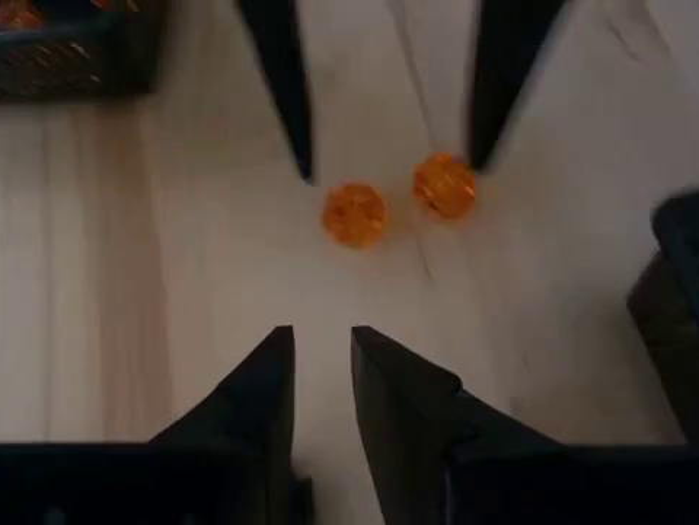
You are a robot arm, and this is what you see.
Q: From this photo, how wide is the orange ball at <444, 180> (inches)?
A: The orange ball at <444, 180> has a width of 0.8 in.
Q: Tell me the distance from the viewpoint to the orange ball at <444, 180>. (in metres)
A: Relative to the camera, the orange ball at <444, 180> sits at a depth of 0.161 m.
